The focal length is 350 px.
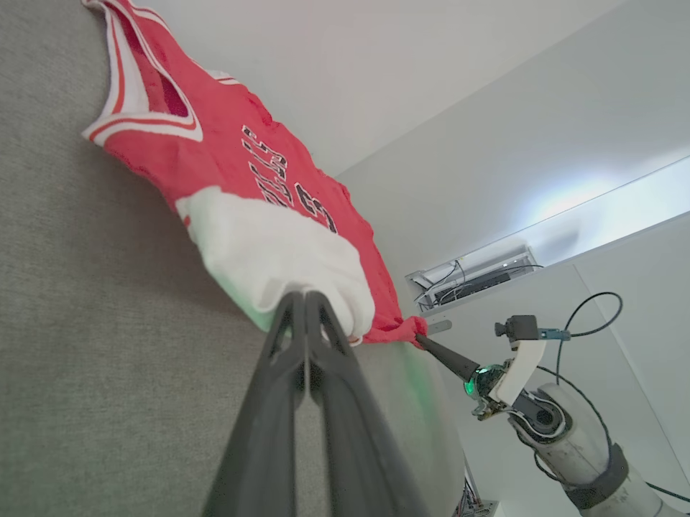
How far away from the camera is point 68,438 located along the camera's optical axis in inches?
4.88

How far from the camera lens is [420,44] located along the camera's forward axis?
59.2cm

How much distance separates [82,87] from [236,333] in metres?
0.182

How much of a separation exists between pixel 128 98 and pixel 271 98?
1.315 feet

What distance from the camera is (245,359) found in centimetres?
22.1

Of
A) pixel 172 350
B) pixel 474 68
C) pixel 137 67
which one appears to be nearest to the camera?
pixel 172 350

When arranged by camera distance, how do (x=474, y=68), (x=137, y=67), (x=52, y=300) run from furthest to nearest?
(x=474, y=68) → (x=137, y=67) → (x=52, y=300)

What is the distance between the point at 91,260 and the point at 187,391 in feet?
0.268

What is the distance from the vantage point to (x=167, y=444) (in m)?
0.158

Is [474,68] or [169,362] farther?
[474,68]

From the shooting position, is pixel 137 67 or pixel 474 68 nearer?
pixel 137 67

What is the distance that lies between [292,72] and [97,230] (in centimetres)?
48.5

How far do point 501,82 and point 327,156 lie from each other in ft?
1.282

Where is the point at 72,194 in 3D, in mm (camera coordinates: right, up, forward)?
(-137, 32, 162)

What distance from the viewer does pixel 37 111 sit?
6.43 inches

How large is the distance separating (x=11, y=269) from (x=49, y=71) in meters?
0.133

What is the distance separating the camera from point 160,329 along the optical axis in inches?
6.91

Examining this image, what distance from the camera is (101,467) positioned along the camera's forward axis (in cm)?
13.1

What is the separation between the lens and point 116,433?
0.459ft

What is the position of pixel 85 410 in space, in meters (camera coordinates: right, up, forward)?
(-0.105, -0.062, 0.133)

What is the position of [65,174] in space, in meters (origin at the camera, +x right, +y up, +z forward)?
(-0.142, 0.043, 0.163)

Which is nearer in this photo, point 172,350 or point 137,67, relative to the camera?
point 172,350

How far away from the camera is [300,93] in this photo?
0.596 meters
